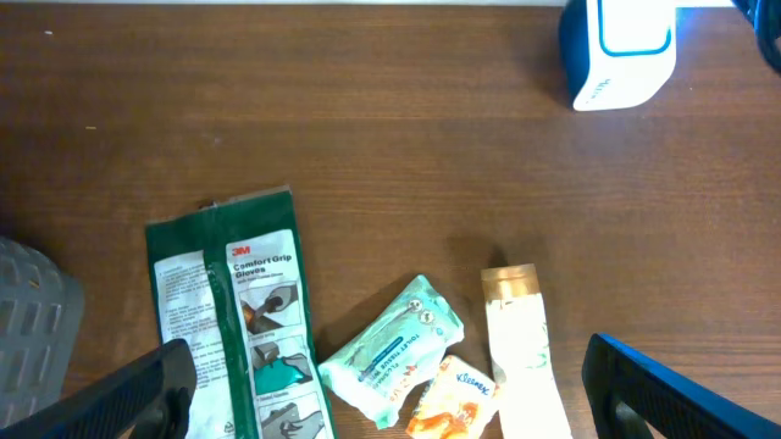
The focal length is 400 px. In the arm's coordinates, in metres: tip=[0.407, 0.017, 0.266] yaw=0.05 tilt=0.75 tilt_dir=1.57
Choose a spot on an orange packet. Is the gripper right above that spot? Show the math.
Orange packet: pixel (459, 401)
Going straight down, the gripper lands at: (376, 344)
Error right in the image ≈ 0.069 m
Error up in the image ≈ -0.044 m
Image right, in the arm's axes = (cos(yaw), sin(yaw)) = (cos(0.05), sin(0.05)) = (0.999, 0.050)
Image up, in the arm's axes = (-sin(yaw), cos(yaw)) = (-0.050, 0.999)
Move = error right × image right + error up × image up = 0.069 × (0.999, 0.050) + (-0.044) × (-0.050, 0.999) = (0.071, -0.041) m
New position = tip + move = (0.407, 0.017) + (0.071, -0.041) = (0.478, -0.024) m
Length of the move = √(0.071² + (-0.041)²) = 0.082 m
Lined up (within 0.02 m)? 0.082 ≥ 0.02, so no
